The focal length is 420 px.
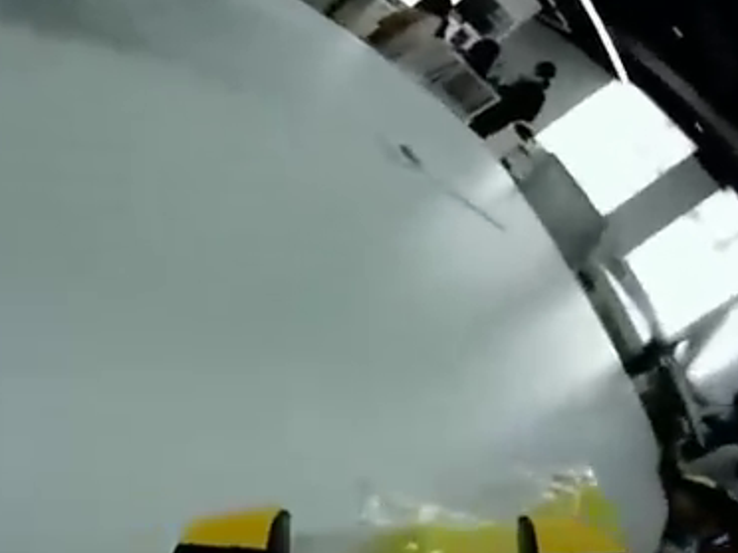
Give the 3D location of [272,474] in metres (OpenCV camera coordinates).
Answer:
(-0.039, 0.076, 0.148)

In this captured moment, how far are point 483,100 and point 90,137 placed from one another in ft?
10.79

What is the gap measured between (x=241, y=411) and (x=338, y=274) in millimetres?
123

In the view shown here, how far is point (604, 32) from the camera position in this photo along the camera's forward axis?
3.87 meters

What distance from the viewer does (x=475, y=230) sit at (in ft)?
1.77

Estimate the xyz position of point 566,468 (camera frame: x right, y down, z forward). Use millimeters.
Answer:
(180, 175, 327)

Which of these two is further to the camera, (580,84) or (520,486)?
(580,84)

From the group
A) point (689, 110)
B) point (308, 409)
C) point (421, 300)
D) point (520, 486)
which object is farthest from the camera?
point (689, 110)

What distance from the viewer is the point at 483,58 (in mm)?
2820

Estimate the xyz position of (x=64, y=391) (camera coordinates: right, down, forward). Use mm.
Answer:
(-103, 35, 110)

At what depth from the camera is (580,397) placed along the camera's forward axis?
0.47 metres

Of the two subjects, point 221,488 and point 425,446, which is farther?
point 425,446

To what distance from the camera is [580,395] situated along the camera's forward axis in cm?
47.4

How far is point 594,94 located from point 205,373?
6.09 meters

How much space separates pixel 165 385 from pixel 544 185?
1672 mm

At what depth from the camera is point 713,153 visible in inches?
143.55

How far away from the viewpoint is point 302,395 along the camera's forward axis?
0.606ft

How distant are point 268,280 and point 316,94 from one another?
309 millimetres

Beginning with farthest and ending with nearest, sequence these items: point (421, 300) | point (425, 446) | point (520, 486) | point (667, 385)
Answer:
point (667, 385) → point (421, 300) → point (520, 486) → point (425, 446)

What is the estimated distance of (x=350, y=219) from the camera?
0.32 metres

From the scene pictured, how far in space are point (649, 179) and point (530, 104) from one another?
2.17 m

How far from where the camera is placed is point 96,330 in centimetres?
13.2

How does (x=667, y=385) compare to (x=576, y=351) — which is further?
(x=667, y=385)
